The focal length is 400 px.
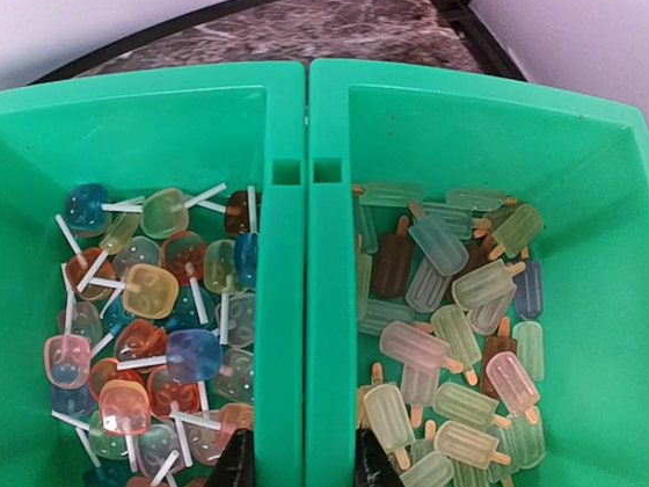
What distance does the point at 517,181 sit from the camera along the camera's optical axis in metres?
0.151

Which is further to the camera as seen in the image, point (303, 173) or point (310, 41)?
point (310, 41)

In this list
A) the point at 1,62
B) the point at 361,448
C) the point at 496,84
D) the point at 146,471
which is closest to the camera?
the point at 361,448

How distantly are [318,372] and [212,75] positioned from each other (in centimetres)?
8.4

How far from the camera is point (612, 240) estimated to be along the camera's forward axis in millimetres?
122

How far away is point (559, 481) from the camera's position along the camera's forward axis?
0.129 metres

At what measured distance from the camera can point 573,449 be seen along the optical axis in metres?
0.129

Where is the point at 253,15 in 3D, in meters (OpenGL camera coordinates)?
(-0.040, 0.134, -0.205)

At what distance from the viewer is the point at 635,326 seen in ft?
0.356

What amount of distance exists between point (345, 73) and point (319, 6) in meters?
0.142

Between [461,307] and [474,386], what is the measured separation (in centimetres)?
3.4

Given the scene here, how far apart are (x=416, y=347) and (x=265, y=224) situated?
3.62 inches

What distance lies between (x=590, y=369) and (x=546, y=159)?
8.4cm

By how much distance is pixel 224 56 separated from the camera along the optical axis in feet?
0.643

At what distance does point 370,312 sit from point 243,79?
9.8cm

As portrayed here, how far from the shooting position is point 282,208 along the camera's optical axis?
0.296ft

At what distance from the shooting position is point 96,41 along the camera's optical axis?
0.207 meters

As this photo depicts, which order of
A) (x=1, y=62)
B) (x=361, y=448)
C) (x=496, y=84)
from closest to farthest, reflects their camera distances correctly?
(x=361, y=448), (x=496, y=84), (x=1, y=62)

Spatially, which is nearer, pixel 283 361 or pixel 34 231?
pixel 283 361

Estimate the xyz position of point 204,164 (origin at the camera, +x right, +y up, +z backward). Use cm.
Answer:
(-4.4, 2.9, -13.9)

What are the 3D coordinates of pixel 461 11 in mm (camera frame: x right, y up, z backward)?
(101, 166, -241)

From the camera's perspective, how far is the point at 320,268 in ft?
0.284
